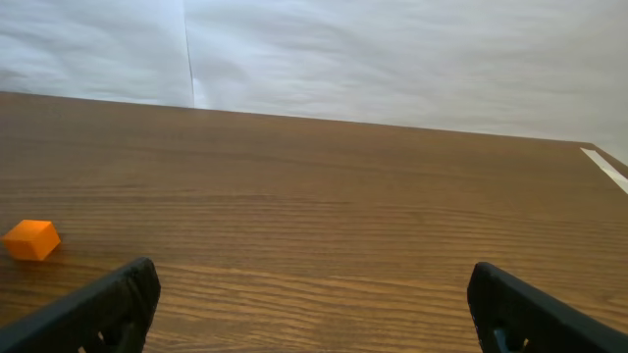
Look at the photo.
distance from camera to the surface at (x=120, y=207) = 37.4 cm
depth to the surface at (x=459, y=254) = 35.5 cm
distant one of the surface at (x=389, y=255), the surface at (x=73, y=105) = the surface at (x=73, y=105)
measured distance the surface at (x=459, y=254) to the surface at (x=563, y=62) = 45.6 cm
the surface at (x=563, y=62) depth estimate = 56.5 cm
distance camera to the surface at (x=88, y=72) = 59.9 cm
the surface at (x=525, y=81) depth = 58.5 cm
